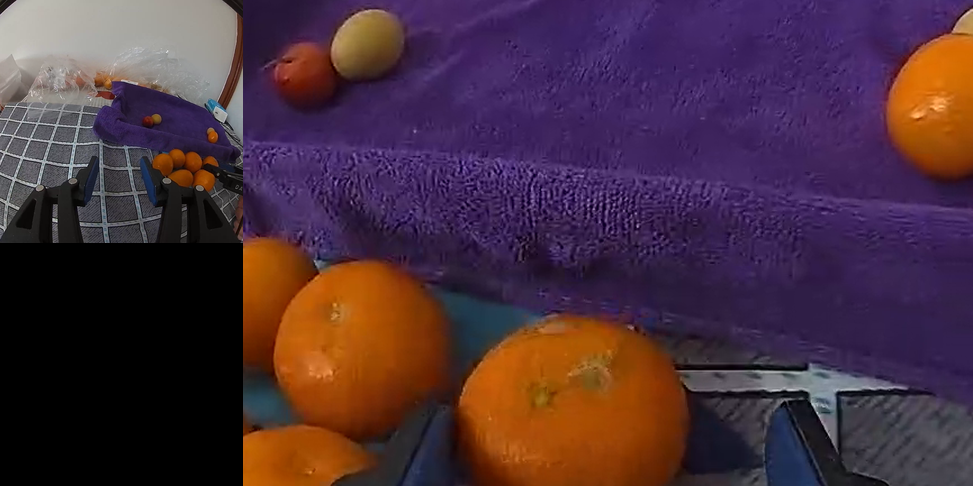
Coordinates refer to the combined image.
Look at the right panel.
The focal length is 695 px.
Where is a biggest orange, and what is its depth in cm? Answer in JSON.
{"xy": [574, 423], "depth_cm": 10.8}
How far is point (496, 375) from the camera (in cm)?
11.5
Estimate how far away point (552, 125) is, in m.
0.19
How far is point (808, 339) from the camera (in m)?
0.13
